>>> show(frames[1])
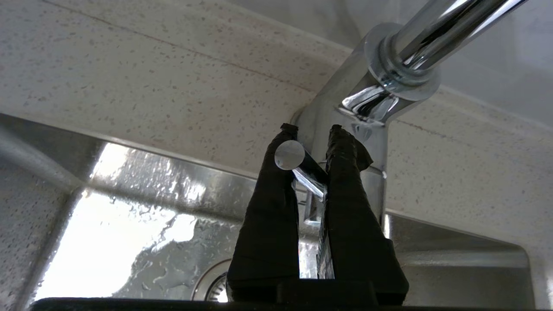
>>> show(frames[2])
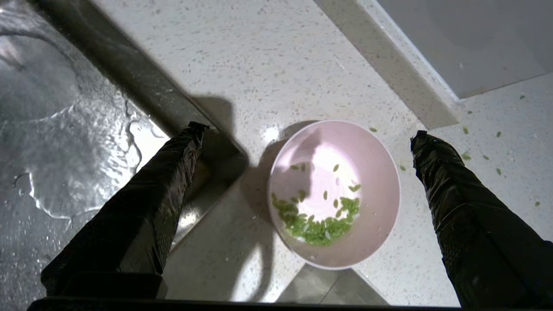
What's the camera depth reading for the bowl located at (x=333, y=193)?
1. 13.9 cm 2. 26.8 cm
2

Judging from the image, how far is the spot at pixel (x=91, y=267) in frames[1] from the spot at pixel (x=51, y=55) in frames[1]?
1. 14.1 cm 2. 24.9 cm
2

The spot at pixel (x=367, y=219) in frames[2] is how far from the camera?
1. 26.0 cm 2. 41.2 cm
1

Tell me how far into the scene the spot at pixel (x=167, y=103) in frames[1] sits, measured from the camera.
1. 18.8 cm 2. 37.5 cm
1

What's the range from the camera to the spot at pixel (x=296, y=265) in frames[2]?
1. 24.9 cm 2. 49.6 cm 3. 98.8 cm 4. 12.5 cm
1

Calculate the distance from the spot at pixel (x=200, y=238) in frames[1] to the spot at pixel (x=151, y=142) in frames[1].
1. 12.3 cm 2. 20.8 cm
2

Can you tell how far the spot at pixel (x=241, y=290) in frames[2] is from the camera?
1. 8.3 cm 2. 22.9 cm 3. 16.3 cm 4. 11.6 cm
2

